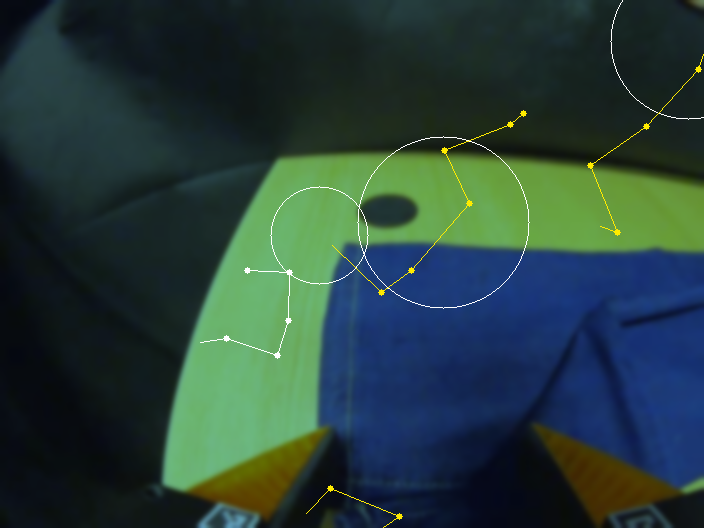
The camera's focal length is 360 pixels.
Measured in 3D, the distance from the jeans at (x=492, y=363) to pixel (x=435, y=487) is 0.09 m.
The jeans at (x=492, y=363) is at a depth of 0.19 m.
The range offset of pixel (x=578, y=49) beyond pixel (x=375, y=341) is 0.03 m.
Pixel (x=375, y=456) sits 0.16 m from the camera.
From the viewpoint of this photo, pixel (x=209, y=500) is 0.08 m away.
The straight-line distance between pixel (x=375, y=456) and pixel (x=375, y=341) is 0.08 m.
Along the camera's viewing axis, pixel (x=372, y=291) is 0.25 m out.
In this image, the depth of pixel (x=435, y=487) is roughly 0.14 m.
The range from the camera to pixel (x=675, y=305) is 0.19 m.
